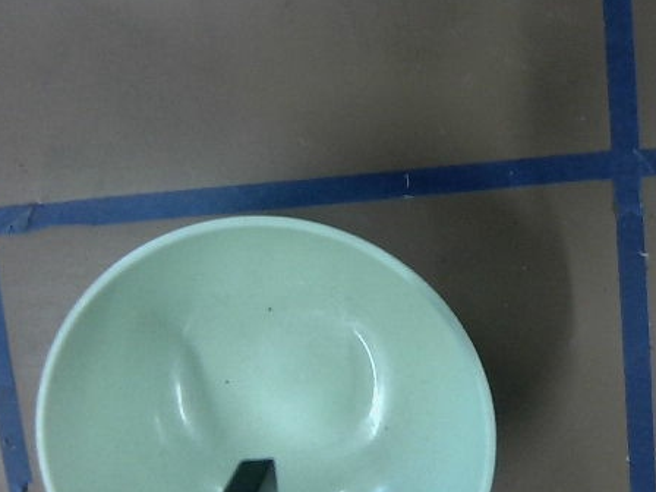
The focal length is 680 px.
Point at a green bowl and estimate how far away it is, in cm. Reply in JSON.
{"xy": [261, 336], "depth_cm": 24.8}
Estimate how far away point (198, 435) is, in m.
0.248
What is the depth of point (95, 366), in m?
0.214
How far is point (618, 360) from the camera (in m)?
0.251
